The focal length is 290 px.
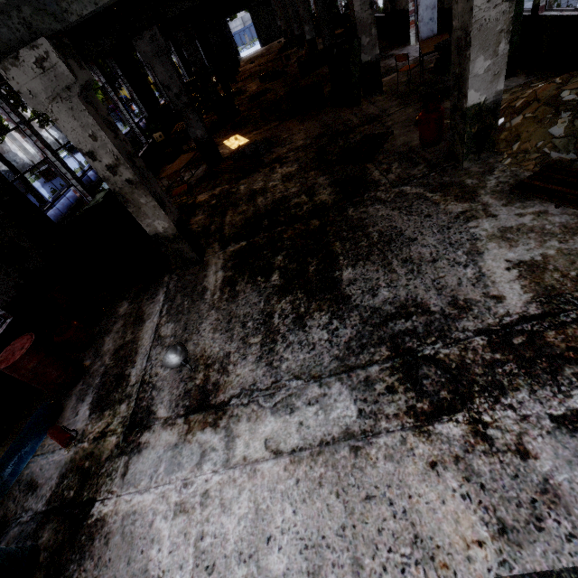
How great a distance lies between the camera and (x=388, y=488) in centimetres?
260

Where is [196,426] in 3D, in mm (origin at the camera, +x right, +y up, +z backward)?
(-1181, -1757, -3688)

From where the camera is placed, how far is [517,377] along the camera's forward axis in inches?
111

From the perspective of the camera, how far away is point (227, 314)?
4918mm

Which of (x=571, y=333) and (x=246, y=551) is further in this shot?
(x=571, y=333)

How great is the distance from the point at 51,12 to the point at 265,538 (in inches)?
251

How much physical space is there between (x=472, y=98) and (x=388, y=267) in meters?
3.06

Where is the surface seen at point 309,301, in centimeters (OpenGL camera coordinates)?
(31, -19, -446)

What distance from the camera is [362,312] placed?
3973 mm

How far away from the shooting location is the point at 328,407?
10.7 ft

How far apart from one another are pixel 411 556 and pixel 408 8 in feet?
55.3

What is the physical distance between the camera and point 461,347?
320cm

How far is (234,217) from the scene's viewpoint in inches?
287

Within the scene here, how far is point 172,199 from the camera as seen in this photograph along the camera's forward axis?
31.8 feet

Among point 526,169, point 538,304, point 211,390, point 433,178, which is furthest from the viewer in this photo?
point 433,178

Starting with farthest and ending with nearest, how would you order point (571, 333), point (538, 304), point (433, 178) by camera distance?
point (433, 178), point (538, 304), point (571, 333)

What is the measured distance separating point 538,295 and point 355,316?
2068 millimetres

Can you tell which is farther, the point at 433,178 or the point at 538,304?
the point at 433,178

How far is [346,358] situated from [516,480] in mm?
1827

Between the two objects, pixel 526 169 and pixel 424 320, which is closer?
pixel 424 320

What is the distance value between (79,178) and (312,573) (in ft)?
32.8

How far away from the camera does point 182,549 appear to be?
9.29ft

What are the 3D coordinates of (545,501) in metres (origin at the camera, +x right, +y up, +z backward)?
(1.97, -1.63, -2.21)
